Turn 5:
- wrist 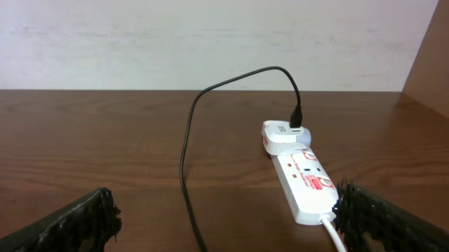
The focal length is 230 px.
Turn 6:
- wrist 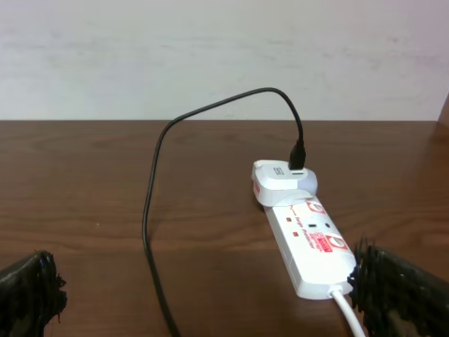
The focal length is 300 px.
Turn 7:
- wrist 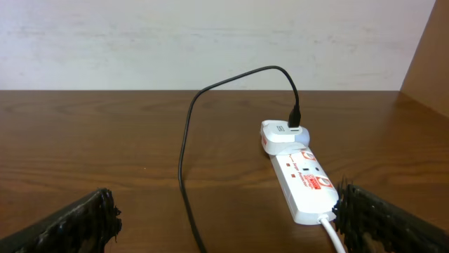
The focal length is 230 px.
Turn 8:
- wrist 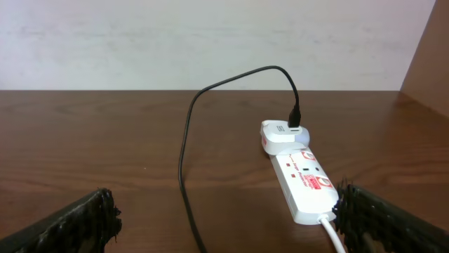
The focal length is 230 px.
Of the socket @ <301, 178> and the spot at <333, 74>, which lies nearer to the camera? the socket @ <301, 178>
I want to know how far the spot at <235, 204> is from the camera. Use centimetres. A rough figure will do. roughly 30 cm
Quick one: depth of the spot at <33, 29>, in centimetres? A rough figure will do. roughly 52 cm
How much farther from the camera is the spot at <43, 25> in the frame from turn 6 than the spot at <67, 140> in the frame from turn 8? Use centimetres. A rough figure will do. 8 cm
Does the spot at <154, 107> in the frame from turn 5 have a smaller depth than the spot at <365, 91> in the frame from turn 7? yep
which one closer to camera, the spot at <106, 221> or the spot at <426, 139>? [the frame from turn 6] the spot at <106, 221>
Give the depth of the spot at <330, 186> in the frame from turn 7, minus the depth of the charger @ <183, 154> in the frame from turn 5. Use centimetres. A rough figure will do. -7 cm
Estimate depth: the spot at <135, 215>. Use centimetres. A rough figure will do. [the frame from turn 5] roughly 28 cm
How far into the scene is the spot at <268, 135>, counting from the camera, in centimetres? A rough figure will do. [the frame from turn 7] roughly 34 cm
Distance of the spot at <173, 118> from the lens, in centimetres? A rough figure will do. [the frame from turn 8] roughly 48 cm
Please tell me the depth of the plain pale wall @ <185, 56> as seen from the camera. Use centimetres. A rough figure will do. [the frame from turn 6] roughly 55 cm
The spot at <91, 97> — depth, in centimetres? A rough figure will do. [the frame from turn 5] roughly 56 cm
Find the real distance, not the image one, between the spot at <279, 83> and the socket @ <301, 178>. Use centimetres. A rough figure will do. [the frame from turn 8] roughly 36 cm
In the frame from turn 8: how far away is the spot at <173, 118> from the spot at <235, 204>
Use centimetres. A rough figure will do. roughly 25 cm
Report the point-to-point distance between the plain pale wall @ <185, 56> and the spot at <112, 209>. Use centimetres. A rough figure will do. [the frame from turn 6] roughly 32 cm
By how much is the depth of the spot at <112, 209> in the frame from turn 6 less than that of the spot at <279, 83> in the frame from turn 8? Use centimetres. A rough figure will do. 25 cm
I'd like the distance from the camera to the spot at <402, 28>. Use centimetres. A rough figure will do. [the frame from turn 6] roughly 57 cm
